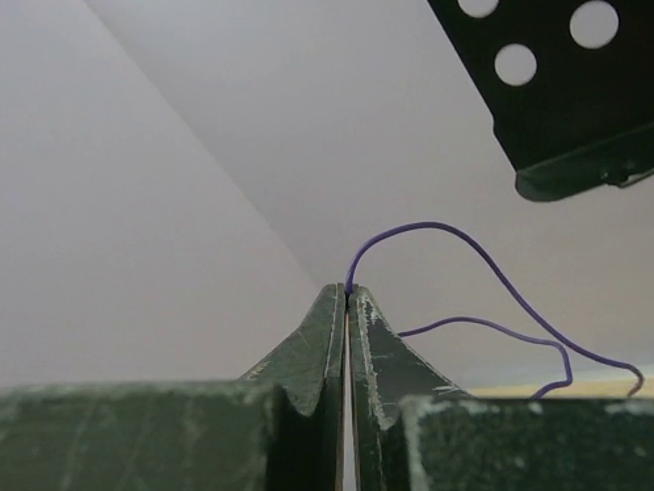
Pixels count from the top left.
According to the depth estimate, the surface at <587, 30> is 24.9 cm from the camera.
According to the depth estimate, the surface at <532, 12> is 25.7 cm from the camera.
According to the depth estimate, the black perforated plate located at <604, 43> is 24.8 cm from the camera.
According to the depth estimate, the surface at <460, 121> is 60.7 cm from the camera.
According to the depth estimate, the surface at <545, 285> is 68.8 cm from the camera.
